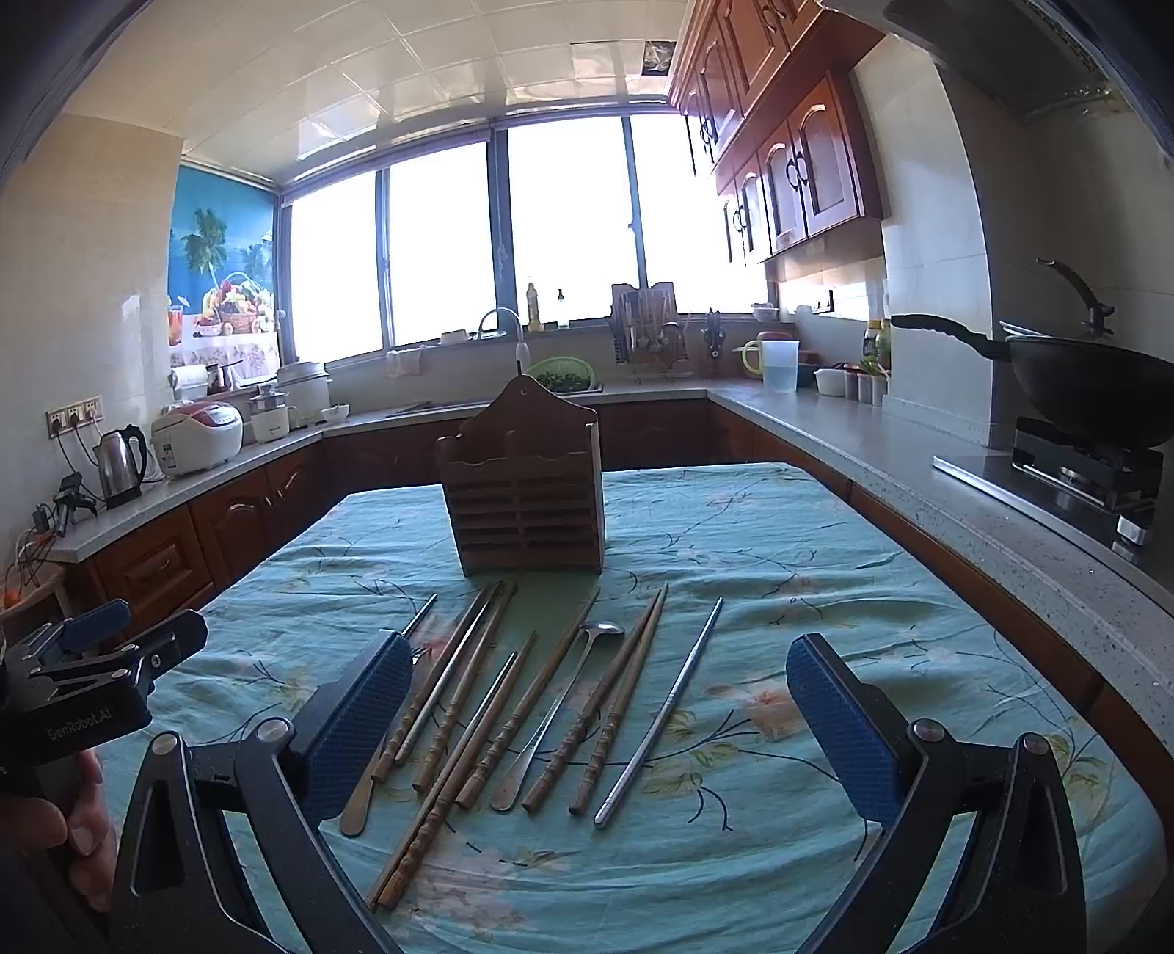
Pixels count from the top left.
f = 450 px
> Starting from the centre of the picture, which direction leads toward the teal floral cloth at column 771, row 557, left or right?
right
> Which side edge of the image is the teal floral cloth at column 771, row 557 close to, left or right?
right
